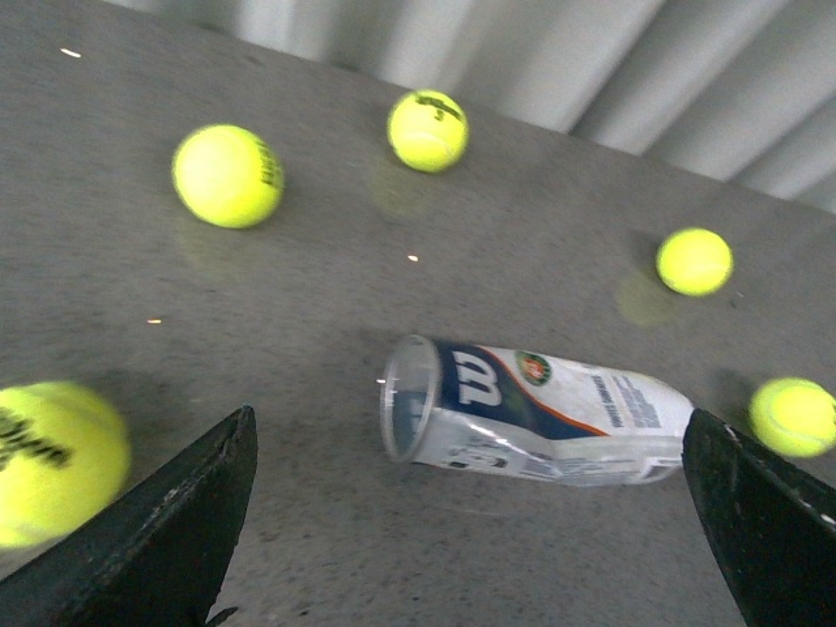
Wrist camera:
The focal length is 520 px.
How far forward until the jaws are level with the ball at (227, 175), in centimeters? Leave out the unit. 25.7
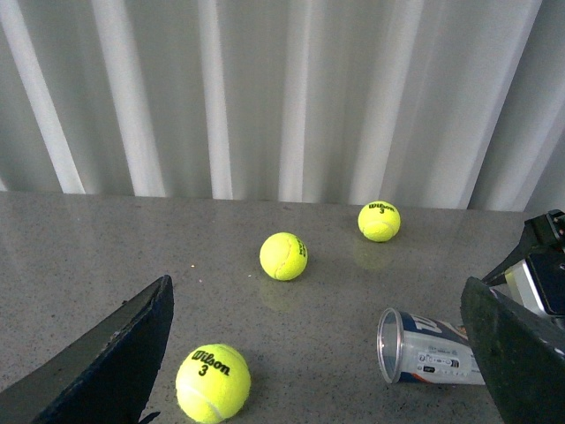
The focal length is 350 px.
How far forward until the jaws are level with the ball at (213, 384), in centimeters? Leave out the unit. 11.4
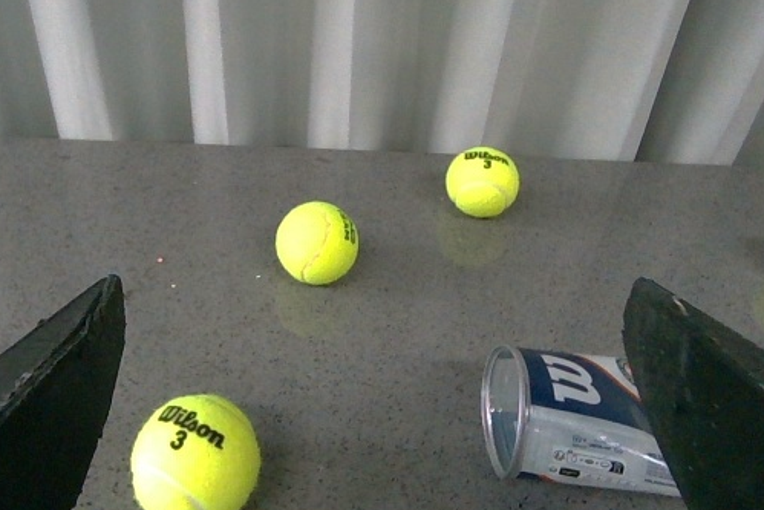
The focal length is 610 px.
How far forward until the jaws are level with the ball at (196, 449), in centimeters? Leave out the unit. 12.1
